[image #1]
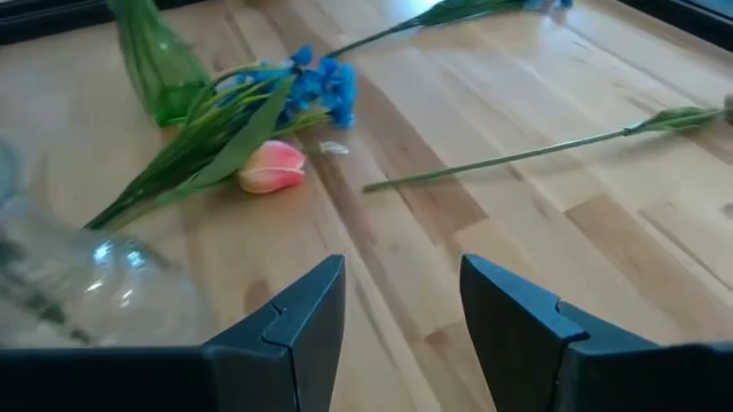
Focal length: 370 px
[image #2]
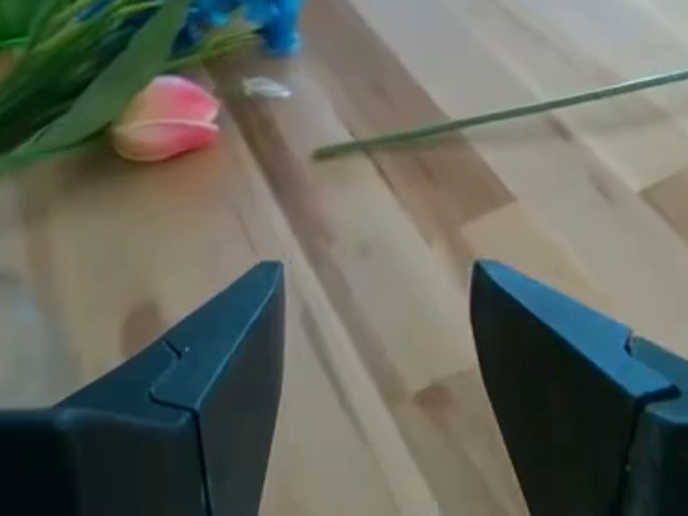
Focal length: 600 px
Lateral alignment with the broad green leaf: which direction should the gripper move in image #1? left
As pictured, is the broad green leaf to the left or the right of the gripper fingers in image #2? left
